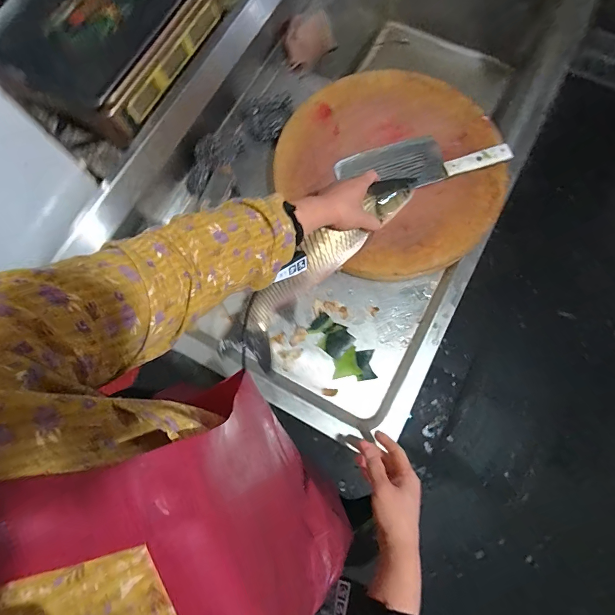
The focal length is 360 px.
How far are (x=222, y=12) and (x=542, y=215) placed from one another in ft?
5.668

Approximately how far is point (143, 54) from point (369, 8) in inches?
28.49

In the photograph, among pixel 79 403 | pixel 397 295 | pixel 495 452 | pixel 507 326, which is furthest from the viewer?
pixel 507 326

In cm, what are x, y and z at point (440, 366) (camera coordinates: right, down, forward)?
(50.6, 22.5, 138.2)

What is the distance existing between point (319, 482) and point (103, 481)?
90.0cm

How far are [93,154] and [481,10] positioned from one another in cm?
108.6

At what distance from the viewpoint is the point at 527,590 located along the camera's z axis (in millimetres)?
1208

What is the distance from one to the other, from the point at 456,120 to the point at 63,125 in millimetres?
694

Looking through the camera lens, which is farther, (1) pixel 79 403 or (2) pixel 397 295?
(2) pixel 397 295

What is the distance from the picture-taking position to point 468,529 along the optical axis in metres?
1.259

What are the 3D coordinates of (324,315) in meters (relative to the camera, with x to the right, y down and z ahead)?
(0.030, 0.014, 0.629)

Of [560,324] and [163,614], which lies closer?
[163,614]

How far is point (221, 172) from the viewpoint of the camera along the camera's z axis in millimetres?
690

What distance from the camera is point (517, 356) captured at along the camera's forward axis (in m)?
1.378

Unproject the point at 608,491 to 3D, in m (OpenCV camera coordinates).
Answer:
(1.164, 0.712, 1.401)

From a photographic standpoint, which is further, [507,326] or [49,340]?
[507,326]

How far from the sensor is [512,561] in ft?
3.970

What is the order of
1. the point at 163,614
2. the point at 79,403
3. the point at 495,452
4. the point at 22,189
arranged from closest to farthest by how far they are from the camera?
1. the point at 163,614
2. the point at 79,403
3. the point at 22,189
4. the point at 495,452

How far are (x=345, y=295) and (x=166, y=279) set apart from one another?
0.384 metres

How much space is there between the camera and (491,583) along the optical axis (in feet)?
3.924

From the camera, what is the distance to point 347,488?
128.5cm

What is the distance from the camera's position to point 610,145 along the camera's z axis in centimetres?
162.0

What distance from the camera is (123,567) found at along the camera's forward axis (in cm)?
17.5
